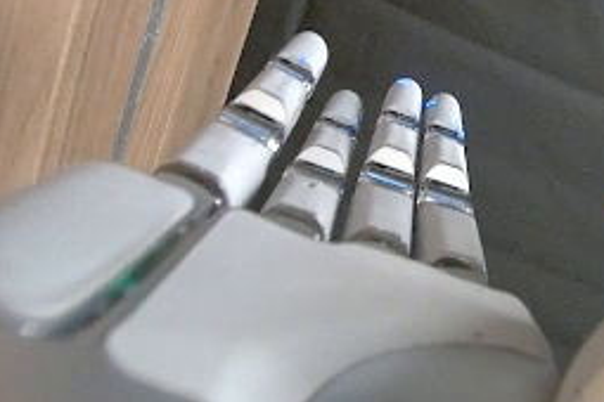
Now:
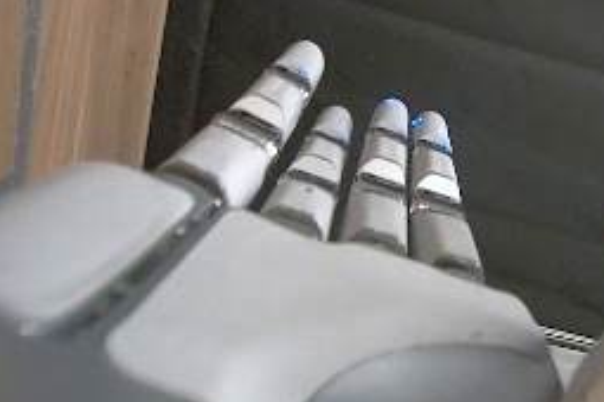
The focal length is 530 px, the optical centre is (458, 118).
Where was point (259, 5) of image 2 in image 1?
[351, 23]
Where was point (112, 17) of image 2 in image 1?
[213, 23]
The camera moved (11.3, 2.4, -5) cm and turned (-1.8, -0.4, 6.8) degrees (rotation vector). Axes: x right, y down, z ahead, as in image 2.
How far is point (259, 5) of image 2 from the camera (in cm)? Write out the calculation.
In image 1: (351, 23)
Lens distortion: small, but non-square pixels can throw off triangulation
Depth ≈ 64.3 cm
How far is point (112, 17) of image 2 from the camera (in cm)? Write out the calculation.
In image 1: (213, 23)
Lens distortion: small, but non-square pixels can throw off triangulation
Depth ≈ 50.2 cm
